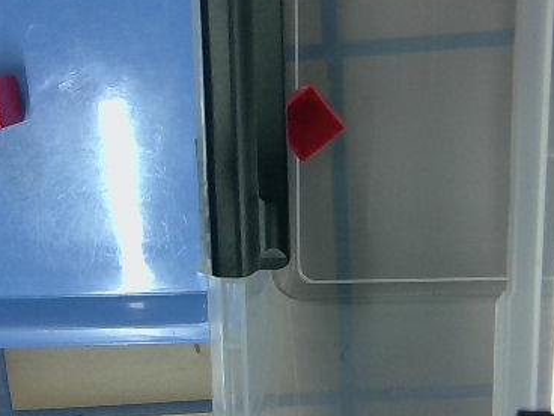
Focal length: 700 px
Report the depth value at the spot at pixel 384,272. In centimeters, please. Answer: It's 46.2 centimeters away.
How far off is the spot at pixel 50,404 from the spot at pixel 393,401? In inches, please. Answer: Roughly 9.2 inches.
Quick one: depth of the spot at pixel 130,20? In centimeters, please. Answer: Approximately 42.4 centimeters.
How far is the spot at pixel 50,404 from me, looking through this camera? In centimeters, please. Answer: Roughly 48.0 centimeters.
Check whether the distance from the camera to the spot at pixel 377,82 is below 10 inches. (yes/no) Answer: no
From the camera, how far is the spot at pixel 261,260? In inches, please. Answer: 11.2 inches or so.
